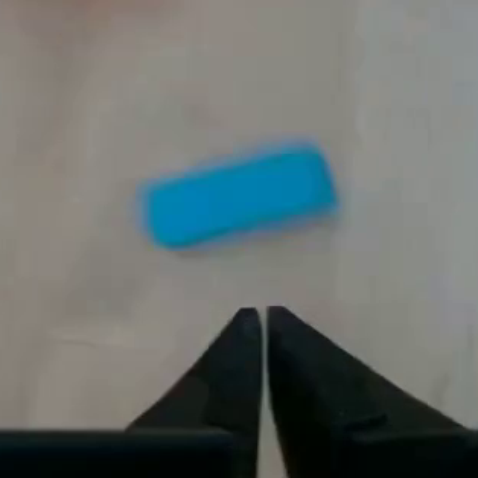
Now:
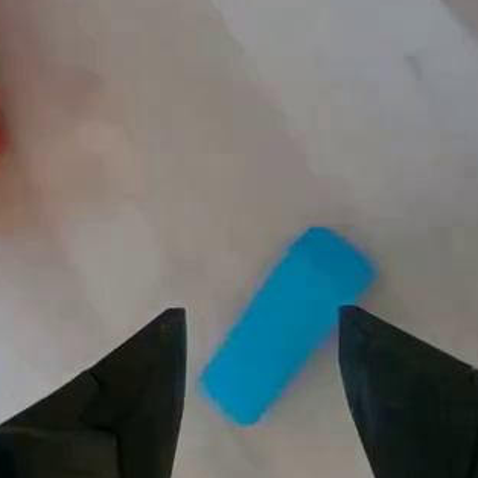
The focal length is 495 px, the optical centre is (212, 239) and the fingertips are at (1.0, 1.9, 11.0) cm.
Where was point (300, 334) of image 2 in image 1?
[244, 209]
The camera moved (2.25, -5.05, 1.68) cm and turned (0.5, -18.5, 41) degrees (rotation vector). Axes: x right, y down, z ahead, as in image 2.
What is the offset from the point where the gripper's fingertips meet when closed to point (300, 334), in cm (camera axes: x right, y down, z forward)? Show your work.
In image 1: (244, 209)
Lens distortion: small
Without the rotation = (244, 209) rotated by (-0.5, 18.5, -41) degrees = (370, 139)
Shift in y = 139 - 334 = -195 px
Pixels from centre = 139 - 239 = -100 px
Depth = (focal length * move down - pixels from centre * move ahead) / shift = (495 * (-5.05) - (-100) * 1.68) / (-195) = (-2499.75 - (-168)) / (-195) = -2331.75 / (-195) = 12.0 cm
Right of the camera = (x - centre x) * depth / focal length = (300 - 212) * 12.0 / 495 = 2.1 cm
Down from the camera = (y - centre y) * depth / focal length = (334 - 239) * 12.0 / 495 = 2.3 cm
From the fingertips = (right, down, depth) - fingertips = (2.1, 2.3, 12.0) - (1.0, 1.9, 11.0) = (1.1, 0.4, 1.0) cm
If I closed now, would that point be between the fingertips? maybe
